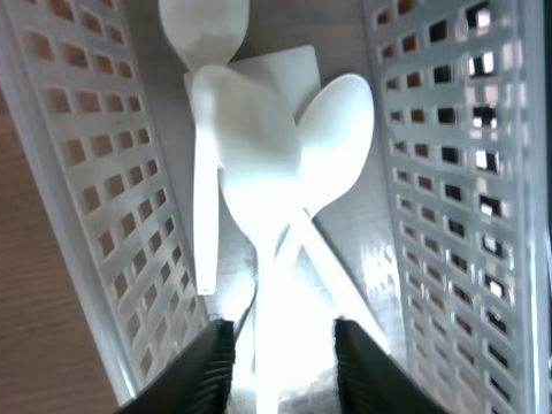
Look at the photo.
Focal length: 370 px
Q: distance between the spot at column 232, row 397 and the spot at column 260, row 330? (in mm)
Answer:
roughly 44 millimetres
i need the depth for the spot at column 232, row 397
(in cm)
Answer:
roughly 20.6 centimetres
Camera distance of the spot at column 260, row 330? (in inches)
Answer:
roughly 7.8 inches
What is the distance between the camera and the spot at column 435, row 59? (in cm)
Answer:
roughly 12.6 centimetres
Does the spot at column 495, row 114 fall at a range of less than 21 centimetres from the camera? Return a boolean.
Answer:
true
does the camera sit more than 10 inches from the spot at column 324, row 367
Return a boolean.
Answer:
false
